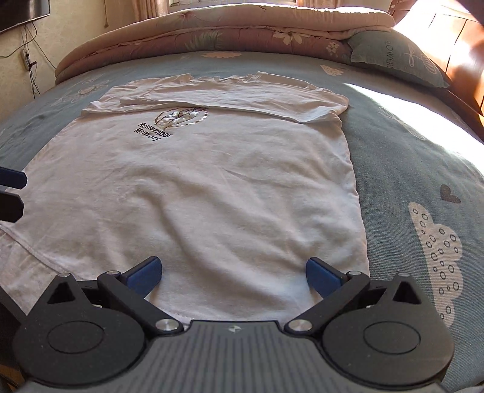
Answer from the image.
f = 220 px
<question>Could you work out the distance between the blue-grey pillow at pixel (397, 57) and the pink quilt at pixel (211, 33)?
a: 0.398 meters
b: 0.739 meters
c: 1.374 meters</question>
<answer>b</answer>
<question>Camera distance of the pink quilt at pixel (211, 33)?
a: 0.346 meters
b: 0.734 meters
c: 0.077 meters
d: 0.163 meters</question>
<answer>b</answer>
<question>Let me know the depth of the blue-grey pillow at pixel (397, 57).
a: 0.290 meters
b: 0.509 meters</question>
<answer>b</answer>
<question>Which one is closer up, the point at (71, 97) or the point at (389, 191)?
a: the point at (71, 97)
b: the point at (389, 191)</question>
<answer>b</answer>
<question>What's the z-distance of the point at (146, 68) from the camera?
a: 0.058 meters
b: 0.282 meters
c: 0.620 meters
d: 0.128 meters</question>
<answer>c</answer>
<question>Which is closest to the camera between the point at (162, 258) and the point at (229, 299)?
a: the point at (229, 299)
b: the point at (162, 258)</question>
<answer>a</answer>
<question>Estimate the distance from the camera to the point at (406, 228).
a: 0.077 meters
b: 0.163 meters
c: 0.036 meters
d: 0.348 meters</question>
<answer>b</answer>
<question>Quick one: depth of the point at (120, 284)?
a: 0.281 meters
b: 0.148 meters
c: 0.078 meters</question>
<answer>c</answer>
